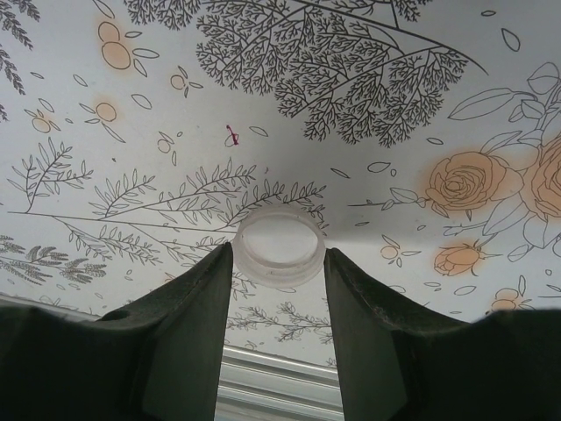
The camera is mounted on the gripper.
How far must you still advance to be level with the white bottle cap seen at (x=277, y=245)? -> 1.2 centimetres.
